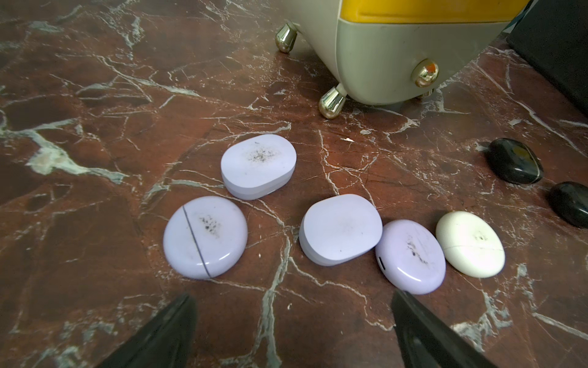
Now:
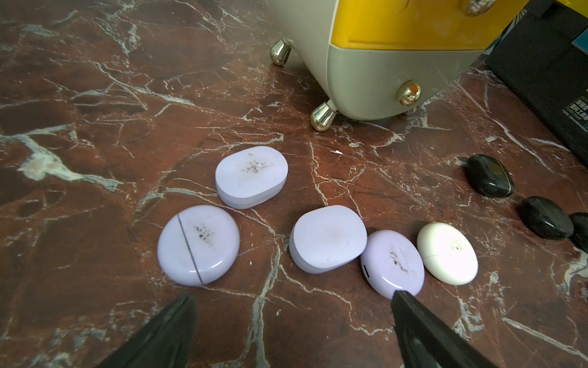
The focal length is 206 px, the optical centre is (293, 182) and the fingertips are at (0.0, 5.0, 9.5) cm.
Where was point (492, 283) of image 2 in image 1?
[520, 275]
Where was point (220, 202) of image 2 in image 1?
[227, 194]
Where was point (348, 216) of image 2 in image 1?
[361, 205]
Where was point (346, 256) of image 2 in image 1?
[359, 247]
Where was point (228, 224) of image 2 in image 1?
[235, 216]
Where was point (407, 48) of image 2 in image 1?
[424, 21]
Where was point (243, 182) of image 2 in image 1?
[250, 171]
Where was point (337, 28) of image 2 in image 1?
[347, 1]
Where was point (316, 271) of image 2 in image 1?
[328, 263]
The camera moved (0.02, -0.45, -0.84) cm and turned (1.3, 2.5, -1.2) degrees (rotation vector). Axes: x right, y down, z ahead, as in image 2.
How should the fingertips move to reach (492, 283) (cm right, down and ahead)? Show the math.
In image 1: (520, 275)
Lens distortion: small
Corrected for the turn = (520, 275) rotated by (-1.3, -2.5, 1.2) degrees = (501, 281)
Disparity in x = 501 − 492 = 9 px, too small to triangulate
Depth ≈ 19.0 cm
Right of the camera ≈ 18.4 cm
Down from the camera ≈ 8.7 cm
Offset = (right, down, depth) − fingertips = (18.4, 8.7, 19.0) − (0.0, 5.0, 9.5) = (18.4, 3.7, 9.5) cm
Between the fingers? no
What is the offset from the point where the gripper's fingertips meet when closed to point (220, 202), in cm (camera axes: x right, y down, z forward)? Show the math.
In image 1: (227, 194)
Lens distortion: small
Corrected for the turn = (227, 194) rotated by (-1.3, -2.5, 1.2) degrees = (217, 197)
Disparity in y = 197 − 202 = -5 px, too small to triangulate
Depth ≈ 16.9 cm
Right of the camera = (x − centre x) × depth ÷ focal length = (220 − 293) × 16.9 ÷ 206 = -6.0 cm
Down from the camera = (y − centre y) × depth ÷ focal length = (202 − 182) × 16.9 ÷ 206 = 1.6 cm
Offset = (right, down, depth) − fingertips = (-6.0, 1.6, 16.9) − (0.0, 5.0, 9.5) = (-6.0, -3.4, 7.4) cm
Between the fingers? no
